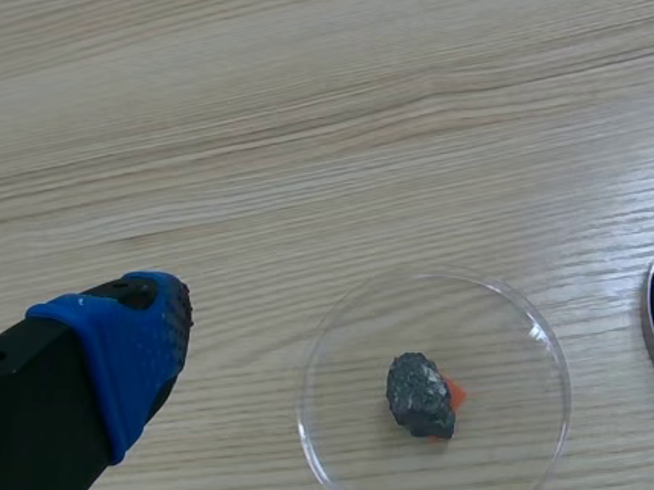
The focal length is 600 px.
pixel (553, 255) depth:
21 cm
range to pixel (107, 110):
30 cm
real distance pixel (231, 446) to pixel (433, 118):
15 cm
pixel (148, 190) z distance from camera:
27 cm
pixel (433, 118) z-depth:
25 cm
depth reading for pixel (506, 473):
18 cm
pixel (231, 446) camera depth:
21 cm
